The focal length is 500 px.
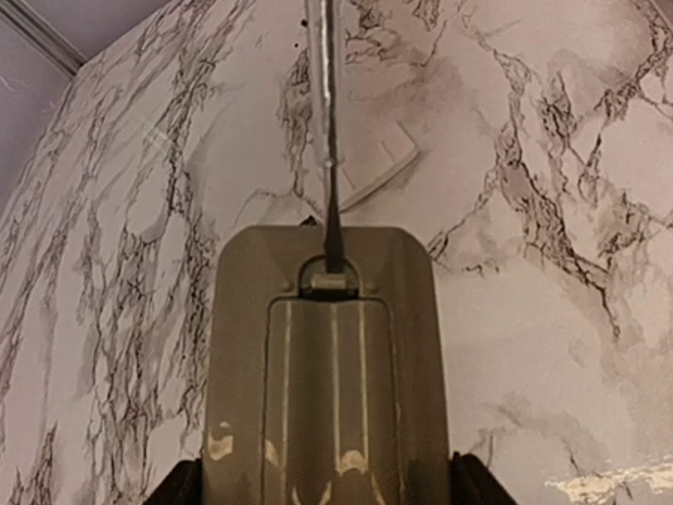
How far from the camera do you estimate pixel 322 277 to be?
0.10 metres

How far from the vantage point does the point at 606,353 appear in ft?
0.47

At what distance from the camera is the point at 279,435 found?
86 millimetres

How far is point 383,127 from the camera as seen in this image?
0.25 meters

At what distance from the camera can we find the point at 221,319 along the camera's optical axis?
101 millimetres

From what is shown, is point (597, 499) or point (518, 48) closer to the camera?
point (597, 499)

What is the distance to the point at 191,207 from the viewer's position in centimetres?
30.9

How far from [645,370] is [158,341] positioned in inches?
9.21

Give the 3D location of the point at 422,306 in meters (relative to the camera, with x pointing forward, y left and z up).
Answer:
(0.105, -0.018, -0.011)

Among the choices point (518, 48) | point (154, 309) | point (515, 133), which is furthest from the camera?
point (154, 309)

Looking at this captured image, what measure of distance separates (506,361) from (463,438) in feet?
0.10

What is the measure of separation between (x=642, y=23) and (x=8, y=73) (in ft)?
2.63

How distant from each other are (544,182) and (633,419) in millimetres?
97

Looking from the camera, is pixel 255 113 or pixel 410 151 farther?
pixel 255 113

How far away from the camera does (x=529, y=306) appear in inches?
6.60

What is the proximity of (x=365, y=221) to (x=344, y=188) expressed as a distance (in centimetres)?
2.5

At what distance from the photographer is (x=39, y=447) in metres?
0.28

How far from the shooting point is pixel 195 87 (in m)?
0.40

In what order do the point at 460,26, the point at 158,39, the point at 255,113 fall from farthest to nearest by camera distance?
1. the point at 158,39
2. the point at 255,113
3. the point at 460,26

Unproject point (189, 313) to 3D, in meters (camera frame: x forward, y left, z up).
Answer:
(0.260, 0.078, -0.033)

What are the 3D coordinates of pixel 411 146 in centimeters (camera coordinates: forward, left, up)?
(23.2, -3.6, 4.9)

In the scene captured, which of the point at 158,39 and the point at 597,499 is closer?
the point at 597,499

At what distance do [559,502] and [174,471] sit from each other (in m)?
0.11
